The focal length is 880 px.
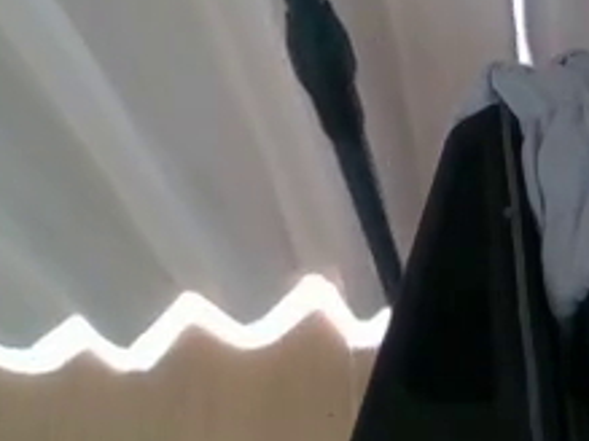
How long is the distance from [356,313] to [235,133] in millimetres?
426

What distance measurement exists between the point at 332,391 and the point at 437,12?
65.1cm

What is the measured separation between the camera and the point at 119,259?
1.217 meters

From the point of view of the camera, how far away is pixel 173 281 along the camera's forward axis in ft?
4.207

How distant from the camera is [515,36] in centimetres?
83.8

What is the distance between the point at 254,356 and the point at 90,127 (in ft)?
1.639

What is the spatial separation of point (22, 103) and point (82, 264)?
321 mm

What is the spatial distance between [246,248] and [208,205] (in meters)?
0.114

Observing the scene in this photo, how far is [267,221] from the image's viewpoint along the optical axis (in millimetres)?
1153

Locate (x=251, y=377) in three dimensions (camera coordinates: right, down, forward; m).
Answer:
(-0.059, 0.227, 1.336)

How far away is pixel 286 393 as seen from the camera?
4.293 ft

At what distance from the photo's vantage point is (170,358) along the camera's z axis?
1.388 metres

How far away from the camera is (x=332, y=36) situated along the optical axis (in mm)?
468

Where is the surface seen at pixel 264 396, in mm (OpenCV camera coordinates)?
(-39, 251, 1316)

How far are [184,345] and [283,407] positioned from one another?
19.1cm

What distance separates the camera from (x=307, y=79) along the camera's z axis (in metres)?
0.494

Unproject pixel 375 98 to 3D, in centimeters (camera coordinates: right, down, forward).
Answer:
(8.4, -12.9, 91.9)

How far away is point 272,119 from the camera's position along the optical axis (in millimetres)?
950
